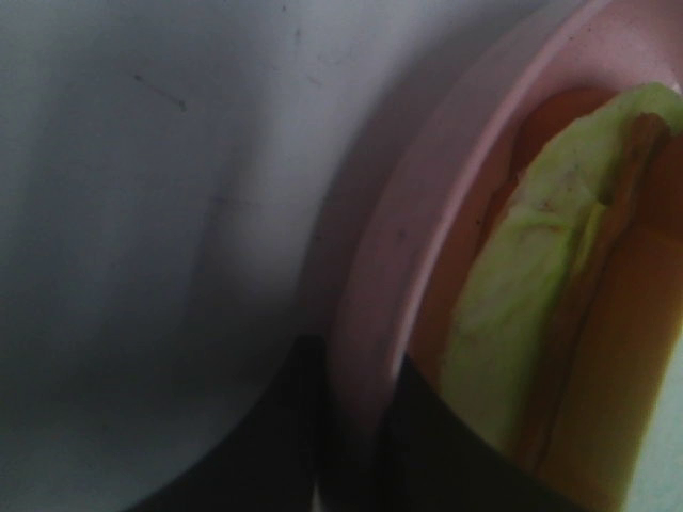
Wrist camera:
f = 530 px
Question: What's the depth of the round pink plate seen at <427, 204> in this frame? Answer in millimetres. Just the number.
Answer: 85

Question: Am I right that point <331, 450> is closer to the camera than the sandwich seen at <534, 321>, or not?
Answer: yes

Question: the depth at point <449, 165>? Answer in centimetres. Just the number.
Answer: 8.6

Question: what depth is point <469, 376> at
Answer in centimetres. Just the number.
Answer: 12.1

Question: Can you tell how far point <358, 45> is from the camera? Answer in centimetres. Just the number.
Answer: 12.8

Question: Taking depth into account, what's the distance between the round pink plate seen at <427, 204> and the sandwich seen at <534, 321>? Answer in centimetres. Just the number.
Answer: 5.6

